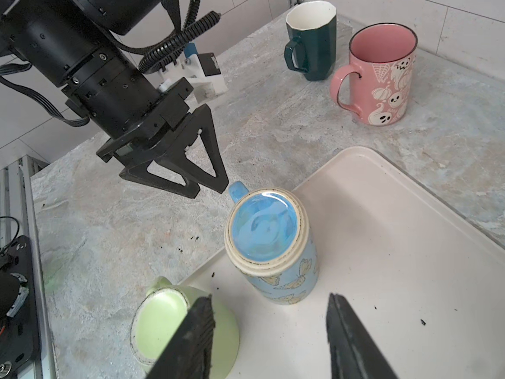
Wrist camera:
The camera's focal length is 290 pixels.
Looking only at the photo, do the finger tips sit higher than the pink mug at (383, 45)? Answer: No
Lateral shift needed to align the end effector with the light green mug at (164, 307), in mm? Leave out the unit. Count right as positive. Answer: -91
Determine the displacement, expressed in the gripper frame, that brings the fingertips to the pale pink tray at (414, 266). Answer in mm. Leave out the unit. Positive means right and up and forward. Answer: 169, -173, 174
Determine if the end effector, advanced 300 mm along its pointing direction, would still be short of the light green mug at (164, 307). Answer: No
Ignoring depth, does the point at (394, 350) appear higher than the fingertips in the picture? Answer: No
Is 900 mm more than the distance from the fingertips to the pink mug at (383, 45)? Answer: Yes
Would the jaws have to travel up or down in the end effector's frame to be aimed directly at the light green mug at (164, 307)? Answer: down
